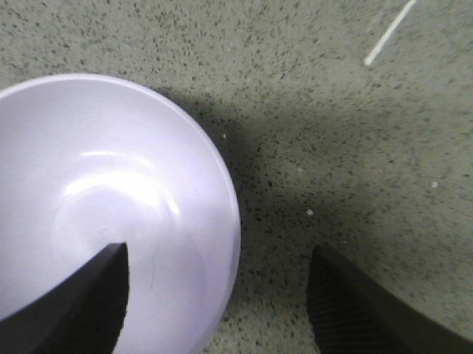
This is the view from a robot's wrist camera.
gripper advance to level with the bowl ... 3.4 inches
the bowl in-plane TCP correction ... Left 2.6 inches / up 0.2 inches
